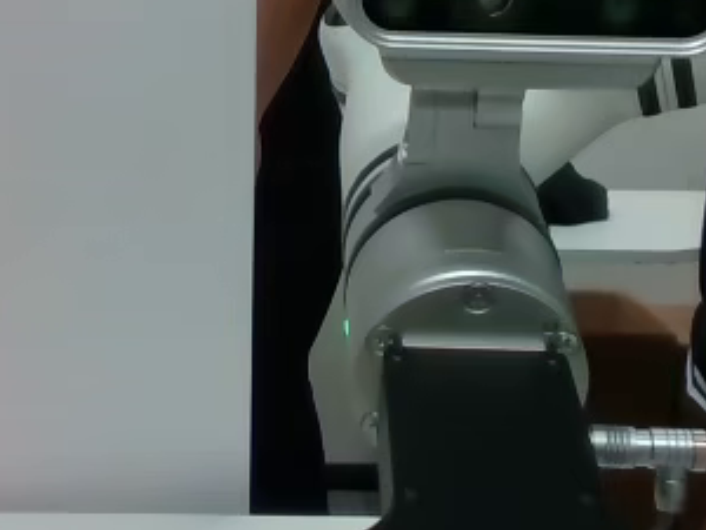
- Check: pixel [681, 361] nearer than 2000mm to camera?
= No.
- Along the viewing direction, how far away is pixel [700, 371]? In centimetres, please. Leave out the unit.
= 133.4
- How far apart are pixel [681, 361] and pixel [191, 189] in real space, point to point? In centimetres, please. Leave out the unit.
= 201.1
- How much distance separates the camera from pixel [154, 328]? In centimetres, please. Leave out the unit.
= 77.1
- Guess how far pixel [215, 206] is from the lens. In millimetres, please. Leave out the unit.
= 763
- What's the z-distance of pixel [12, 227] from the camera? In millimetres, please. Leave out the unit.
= 749
